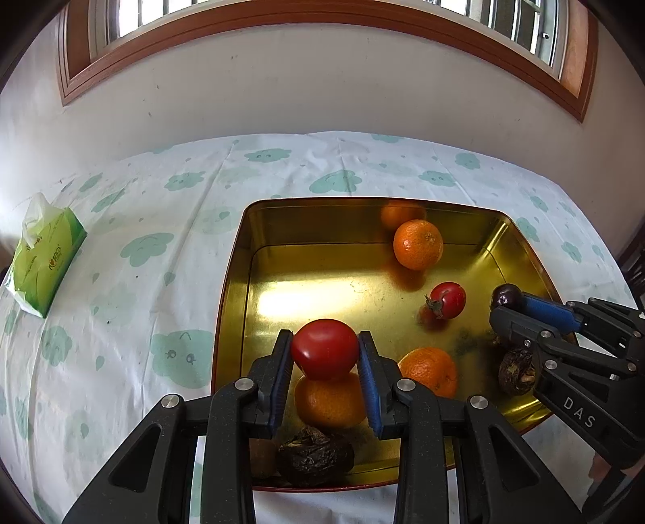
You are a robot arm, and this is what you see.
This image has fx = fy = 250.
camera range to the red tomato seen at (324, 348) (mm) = 100
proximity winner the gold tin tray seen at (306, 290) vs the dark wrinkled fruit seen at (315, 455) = dark wrinkled fruit
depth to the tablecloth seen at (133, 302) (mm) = 168
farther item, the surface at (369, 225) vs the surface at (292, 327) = surface at (369, 225)
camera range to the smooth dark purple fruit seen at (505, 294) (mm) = 133
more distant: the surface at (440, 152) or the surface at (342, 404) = surface at (440, 152)
